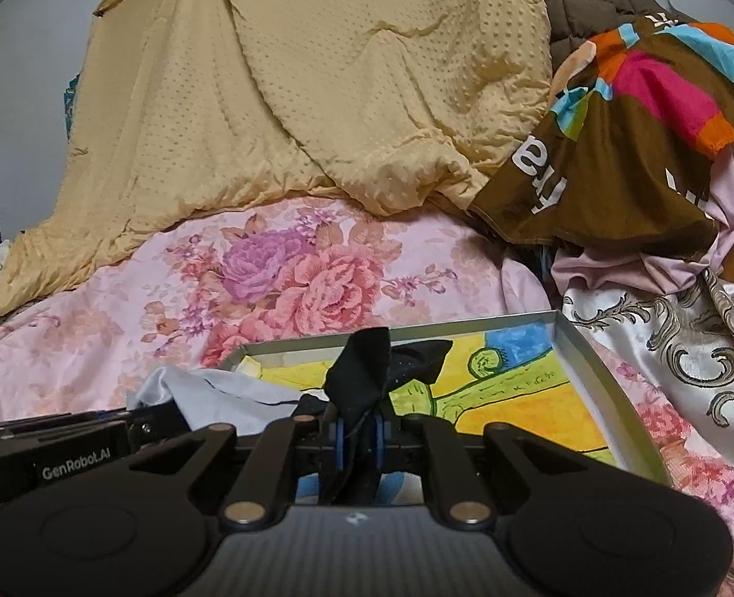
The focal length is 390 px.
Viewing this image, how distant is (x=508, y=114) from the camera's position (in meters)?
0.502

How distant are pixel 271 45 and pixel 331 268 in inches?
22.02

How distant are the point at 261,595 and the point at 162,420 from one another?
0.528 ft

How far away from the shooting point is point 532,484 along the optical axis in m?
0.060

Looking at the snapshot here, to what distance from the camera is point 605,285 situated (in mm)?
367

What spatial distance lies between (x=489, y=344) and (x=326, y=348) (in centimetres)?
16.9

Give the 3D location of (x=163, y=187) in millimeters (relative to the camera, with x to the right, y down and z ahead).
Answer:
(-359, -200, 594)

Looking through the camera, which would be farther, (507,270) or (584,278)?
(507,270)

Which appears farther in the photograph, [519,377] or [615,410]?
[519,377]

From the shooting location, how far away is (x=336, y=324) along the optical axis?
1.487ft

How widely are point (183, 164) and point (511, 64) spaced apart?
0.591m

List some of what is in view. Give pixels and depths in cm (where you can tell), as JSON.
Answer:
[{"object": "grey cloth", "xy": [219, 394]}, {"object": "black cloth", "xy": [369, 373], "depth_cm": 11.3}, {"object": "tray", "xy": [607, 379], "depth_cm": 24.2}]

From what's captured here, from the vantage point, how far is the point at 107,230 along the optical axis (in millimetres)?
579

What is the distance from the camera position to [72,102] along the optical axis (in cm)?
81.1

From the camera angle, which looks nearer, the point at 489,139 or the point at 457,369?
the point at 457,369

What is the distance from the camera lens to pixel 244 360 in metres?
0.403

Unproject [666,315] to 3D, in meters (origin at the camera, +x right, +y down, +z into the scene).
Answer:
(0.275, 0.013, 0.273)

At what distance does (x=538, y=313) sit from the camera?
1.181 ft
